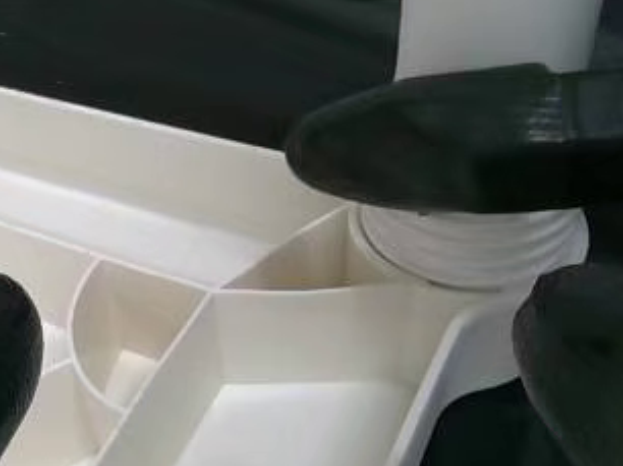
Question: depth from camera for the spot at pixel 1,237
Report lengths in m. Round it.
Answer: Depth: 0.22 meters.

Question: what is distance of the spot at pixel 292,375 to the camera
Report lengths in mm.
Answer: Approximately 212 millimeters.

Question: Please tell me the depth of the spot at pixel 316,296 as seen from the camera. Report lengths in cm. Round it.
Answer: Maybe 20 centimeters.

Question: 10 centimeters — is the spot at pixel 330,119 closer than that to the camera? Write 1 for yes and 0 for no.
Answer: 0

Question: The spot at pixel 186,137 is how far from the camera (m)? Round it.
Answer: Approximately 0.23 meters.

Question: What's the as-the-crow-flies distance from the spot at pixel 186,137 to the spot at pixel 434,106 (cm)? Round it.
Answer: Close to 9 centimeters.

